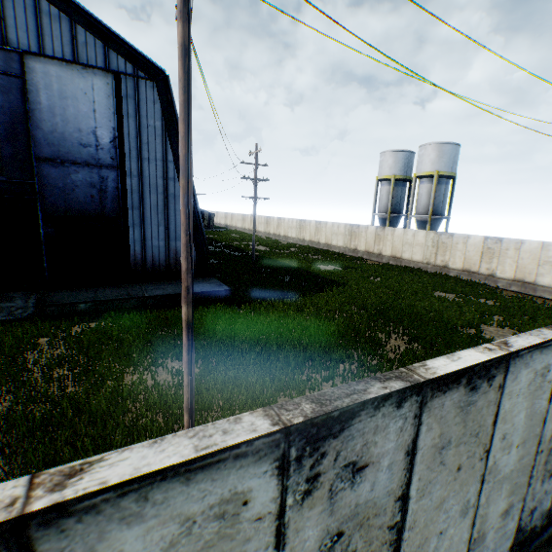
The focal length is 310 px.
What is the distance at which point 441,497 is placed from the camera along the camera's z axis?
291 centimetres

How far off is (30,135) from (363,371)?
57.1 feet

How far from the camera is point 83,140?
50.4ft

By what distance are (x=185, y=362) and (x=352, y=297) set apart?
13478mm

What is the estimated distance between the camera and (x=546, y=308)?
18.0 m

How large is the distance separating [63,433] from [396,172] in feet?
132

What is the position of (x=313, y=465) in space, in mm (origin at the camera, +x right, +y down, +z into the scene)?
(243, 1212, 1984)

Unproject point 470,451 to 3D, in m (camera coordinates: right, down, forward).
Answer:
(1.88, 1.69, 3.00)

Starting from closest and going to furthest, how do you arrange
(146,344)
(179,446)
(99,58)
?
(179,446), (146,344), (99,58)

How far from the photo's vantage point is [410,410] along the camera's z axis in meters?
2.37

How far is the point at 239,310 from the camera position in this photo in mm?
15678

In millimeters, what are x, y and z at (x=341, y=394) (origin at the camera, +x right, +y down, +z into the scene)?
(450, 818, 2139)

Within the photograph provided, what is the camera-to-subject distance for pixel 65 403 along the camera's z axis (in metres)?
7.21

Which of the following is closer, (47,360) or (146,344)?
(47,360)

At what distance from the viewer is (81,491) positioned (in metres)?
1.34

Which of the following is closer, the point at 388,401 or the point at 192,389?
the point at 388,401

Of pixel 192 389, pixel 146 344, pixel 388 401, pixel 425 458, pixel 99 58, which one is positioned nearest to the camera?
pixel 388 401

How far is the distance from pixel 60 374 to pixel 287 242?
131 ft

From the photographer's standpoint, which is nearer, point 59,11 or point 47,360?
point 47,360

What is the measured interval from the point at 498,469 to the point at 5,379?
10994 mm

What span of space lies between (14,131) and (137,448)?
18125 millimetres

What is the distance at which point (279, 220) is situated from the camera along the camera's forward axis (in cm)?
5114

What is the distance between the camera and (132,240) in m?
17.3
